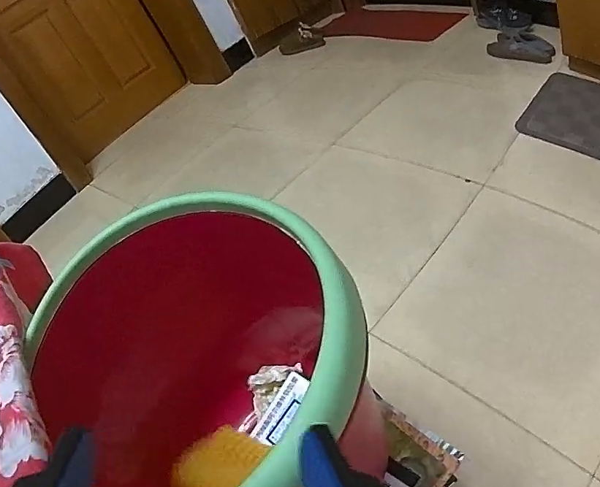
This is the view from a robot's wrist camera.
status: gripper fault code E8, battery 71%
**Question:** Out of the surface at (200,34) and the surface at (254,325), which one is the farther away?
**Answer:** surface at (200,34)

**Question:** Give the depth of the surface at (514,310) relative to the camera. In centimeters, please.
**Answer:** 77.4

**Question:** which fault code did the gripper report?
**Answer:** E8

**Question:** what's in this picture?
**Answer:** A red bin with a green rim stands on a beige tiled floor with some crumpled trash and a yellow item at its lower edge, with wooden doors, mats and shoes in the background.

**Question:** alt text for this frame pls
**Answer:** View down into a green-rimmed red bin on a tiled floor, with wooden doors and shoes behind it.

